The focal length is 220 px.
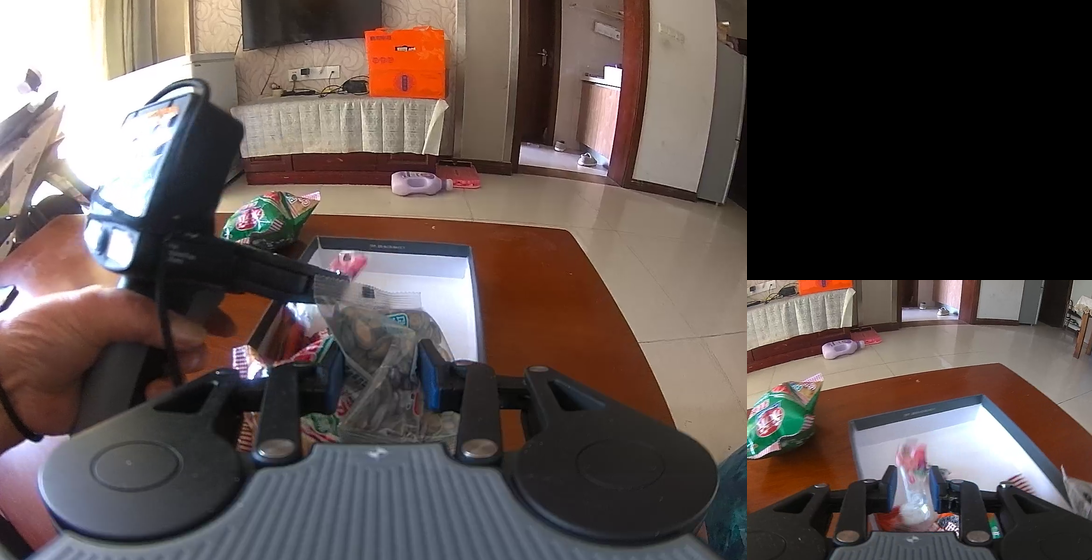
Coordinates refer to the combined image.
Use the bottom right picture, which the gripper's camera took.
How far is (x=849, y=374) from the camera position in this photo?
131.0 centimetres

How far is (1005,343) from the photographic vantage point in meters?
1.992

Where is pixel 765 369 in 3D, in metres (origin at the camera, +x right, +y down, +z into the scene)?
(-1.213, -0.400, 1.381)

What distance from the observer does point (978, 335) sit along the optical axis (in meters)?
2.109

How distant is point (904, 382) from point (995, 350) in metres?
1.684

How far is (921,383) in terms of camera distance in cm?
37.0

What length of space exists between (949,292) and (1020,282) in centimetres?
105.0

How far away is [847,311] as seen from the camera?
4.654ft

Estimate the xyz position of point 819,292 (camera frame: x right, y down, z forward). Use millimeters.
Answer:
(-706, -907, 1254)

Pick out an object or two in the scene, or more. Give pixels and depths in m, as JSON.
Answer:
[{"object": "green snack bag", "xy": [781, 419], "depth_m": 0.192}, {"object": "white floor", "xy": [973, 438], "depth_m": 0.266}]

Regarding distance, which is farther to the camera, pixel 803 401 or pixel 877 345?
pixel 877 345

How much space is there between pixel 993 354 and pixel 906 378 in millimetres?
1564

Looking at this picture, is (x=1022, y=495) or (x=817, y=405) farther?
(x=817, y=405)

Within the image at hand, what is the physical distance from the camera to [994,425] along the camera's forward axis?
0.267m

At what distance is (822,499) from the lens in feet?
0.260

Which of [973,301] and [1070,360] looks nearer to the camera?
[1070,360]

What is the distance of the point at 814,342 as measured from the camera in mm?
1475

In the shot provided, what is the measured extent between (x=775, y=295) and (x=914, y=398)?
192.1cm
